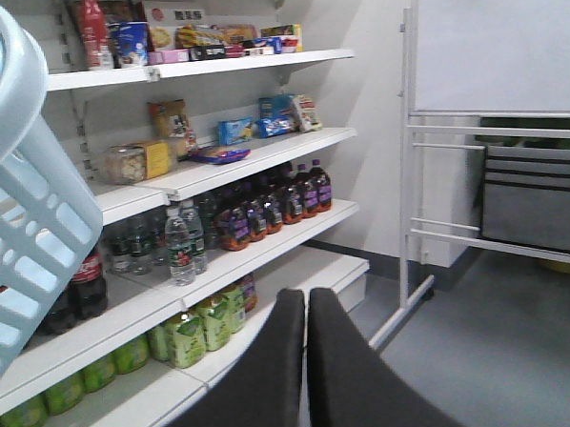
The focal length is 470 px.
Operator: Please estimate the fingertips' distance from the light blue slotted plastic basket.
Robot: around 16.9 cm
